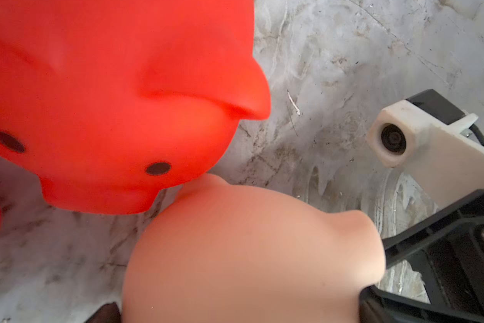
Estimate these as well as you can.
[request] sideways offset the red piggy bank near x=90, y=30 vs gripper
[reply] left 34 mm
